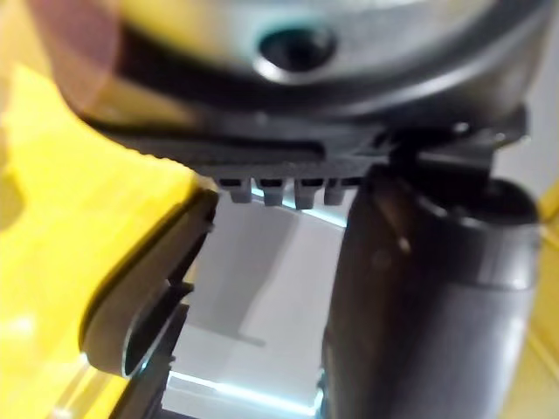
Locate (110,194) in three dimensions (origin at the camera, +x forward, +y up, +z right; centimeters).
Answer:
(19.4, 2.3, -13.4)

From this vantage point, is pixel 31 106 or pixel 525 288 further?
pixel 31 106

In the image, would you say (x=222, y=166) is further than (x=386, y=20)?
Yes

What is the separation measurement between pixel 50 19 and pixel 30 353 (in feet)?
0.68

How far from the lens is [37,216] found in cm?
13.1

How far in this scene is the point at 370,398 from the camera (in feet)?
0.20

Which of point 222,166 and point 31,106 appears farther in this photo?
point 31,106

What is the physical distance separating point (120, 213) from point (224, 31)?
0.22 meters

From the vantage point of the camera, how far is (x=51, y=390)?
20.2 centimetres

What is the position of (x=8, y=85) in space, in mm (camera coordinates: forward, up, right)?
(94, 53, -106)

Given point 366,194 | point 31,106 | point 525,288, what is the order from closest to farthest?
point 525,288
point 366,194
point 31,106

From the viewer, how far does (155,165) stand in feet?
0.82

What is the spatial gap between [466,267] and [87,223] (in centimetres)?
21.5

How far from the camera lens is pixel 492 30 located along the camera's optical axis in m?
0.04

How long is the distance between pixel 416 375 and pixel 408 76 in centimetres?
5.7

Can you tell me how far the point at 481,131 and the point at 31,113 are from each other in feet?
0.53

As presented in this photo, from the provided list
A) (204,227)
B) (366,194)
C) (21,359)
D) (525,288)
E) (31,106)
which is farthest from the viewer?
(204,227)

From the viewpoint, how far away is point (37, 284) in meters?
0.15

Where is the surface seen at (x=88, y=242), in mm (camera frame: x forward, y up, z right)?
(187, -13, -144)

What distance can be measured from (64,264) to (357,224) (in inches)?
7.61

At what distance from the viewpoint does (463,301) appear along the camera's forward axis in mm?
46

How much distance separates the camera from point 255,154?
0.213 ft

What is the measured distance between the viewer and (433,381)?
52mm
